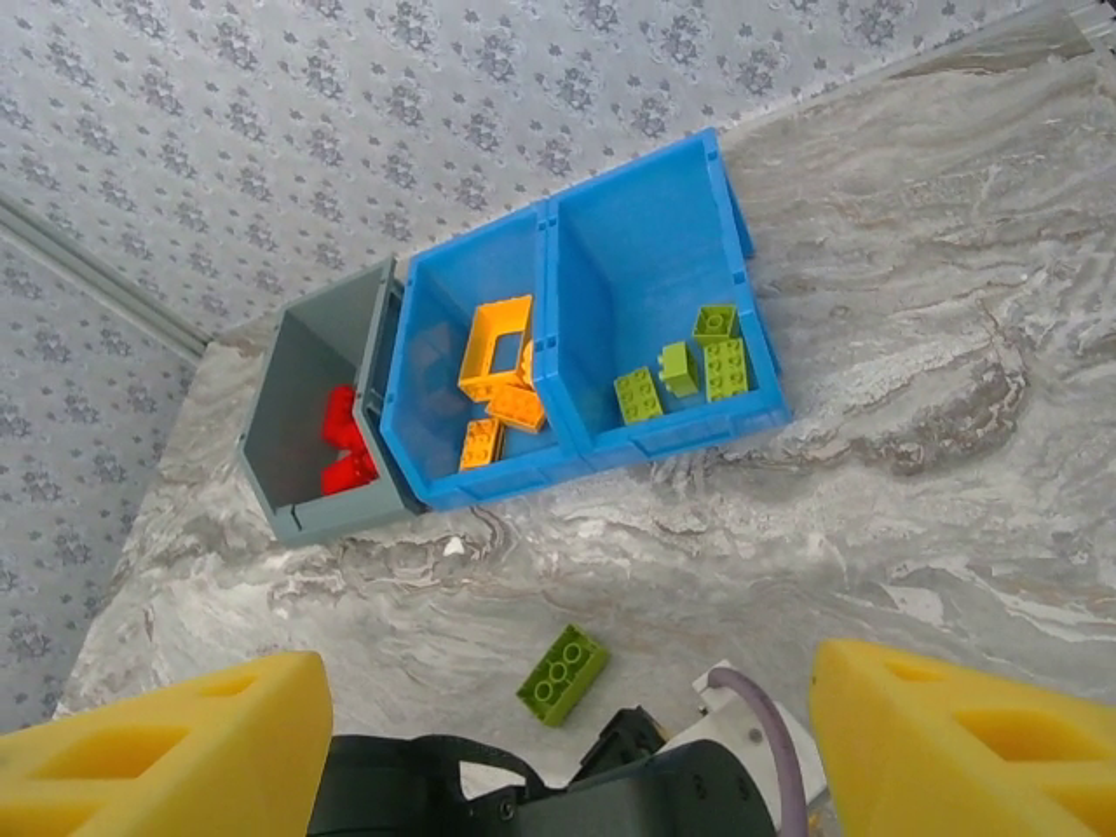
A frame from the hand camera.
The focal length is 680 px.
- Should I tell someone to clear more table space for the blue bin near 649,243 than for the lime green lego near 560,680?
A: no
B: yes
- B: yes
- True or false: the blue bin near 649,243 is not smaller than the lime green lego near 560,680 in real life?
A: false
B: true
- B: true
